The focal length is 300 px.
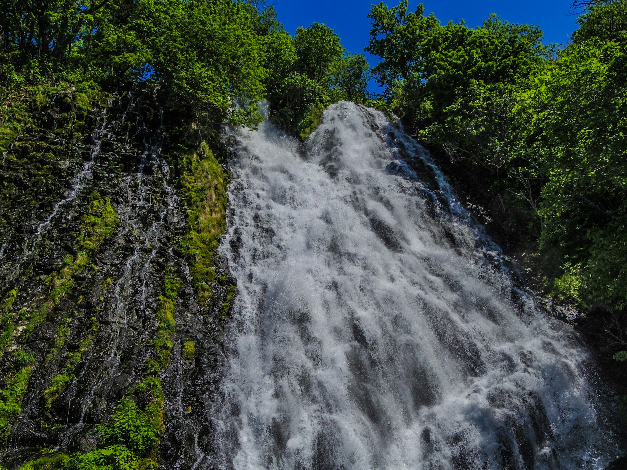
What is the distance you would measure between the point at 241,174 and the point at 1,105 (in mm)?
8708

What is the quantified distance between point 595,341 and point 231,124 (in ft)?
56.3

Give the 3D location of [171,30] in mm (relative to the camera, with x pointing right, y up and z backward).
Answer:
(-6191, 8960, -13172)

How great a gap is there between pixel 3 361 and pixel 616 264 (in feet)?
50.8

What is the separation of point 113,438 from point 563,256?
14.8 m

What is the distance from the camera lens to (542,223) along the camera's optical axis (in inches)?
453

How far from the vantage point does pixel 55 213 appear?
31.2ft

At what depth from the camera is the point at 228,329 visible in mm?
9789

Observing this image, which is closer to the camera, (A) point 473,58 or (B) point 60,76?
(B) point 60,76

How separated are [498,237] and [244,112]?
1342 cm

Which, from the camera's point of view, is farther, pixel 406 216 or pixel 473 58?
pixel 473 58

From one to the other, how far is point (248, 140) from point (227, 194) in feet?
14.0

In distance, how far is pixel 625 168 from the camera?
273 inches

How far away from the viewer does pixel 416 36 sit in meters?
24.0

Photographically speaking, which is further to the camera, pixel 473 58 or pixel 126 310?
pixel 473 58

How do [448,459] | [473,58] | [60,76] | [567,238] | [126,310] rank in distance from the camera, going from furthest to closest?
1. [473,58]
2. [60,76]
3. [567,238]
4. [126,310]
5. [448,459]

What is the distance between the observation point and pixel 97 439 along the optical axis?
6.61 meters

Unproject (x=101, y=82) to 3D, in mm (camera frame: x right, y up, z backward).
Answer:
(-9910, 7125, -14086)

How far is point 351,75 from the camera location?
28141mm

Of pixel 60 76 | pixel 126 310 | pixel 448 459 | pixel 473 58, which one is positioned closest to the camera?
pixel 448 459

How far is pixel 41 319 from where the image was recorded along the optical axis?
303 inches

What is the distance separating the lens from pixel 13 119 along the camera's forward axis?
10672 mm

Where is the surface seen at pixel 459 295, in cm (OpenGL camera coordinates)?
(529, -219, -1089)
